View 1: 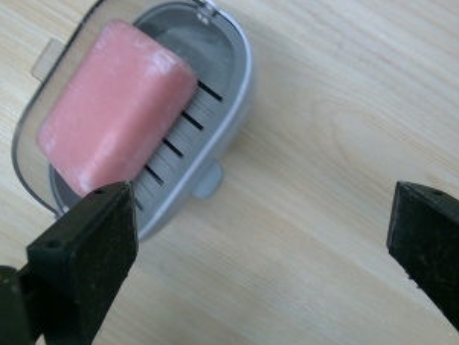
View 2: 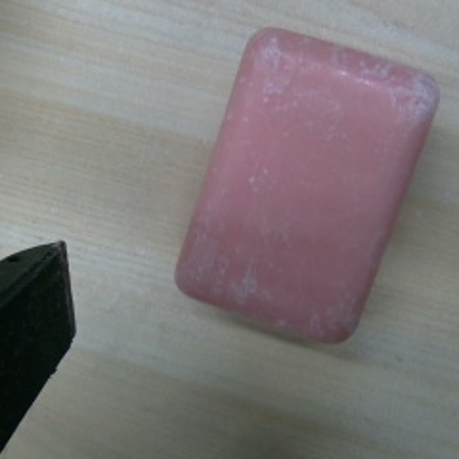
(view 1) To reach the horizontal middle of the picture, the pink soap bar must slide right.
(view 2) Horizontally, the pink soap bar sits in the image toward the right.
